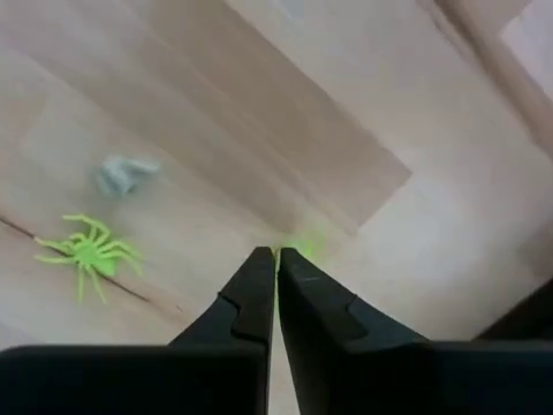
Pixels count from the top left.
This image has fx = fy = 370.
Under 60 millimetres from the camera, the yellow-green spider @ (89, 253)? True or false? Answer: false
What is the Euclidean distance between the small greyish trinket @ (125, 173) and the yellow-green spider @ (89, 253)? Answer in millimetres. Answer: 32
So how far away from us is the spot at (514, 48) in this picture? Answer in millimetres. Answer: 112
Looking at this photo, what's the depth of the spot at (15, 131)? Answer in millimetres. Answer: 102
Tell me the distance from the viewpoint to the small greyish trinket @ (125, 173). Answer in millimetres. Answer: 112
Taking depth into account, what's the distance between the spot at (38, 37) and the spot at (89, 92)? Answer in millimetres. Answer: 18
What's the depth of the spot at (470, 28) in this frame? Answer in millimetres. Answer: 108
